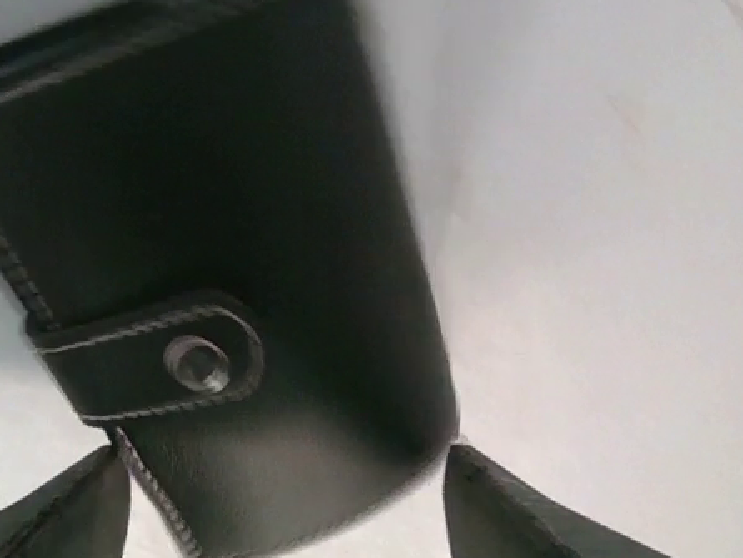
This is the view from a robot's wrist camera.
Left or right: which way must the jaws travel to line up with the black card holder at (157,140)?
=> left
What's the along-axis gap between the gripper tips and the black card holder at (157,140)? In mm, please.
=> approximately 20 mm
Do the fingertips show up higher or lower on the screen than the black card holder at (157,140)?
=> lower
